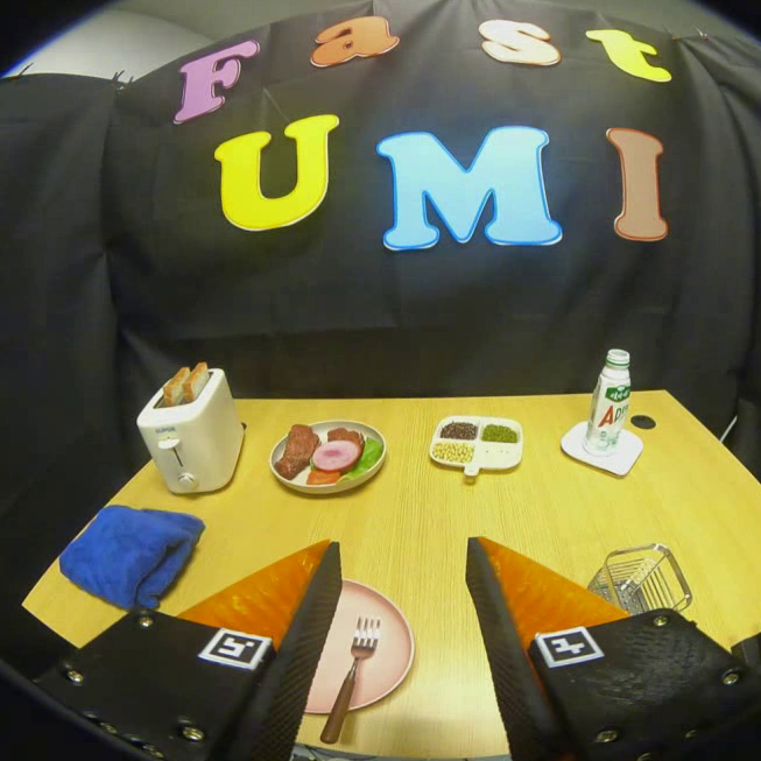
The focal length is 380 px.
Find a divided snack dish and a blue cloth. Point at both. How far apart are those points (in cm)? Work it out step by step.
Divided snack dish: at (460, 450), depth ≈ 64.7 cm
Blue cloth: at (124, 561), depth ≈ 31.9 cm
Gap across the image ≈ 44.8 cm
Depth gap = 64.7 − 31.9 = 32.8 cm
Straight-line distance = √(gap across the image² + depth gap²) = √(44.8² + 32.8²) = 55.5 cm
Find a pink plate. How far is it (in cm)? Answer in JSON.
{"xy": [361, 601], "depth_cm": 34.6}
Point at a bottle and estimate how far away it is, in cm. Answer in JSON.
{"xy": [611, 394], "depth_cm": 56.8}
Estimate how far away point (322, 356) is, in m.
0.888
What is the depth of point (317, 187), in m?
0.704
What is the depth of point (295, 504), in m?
0.537
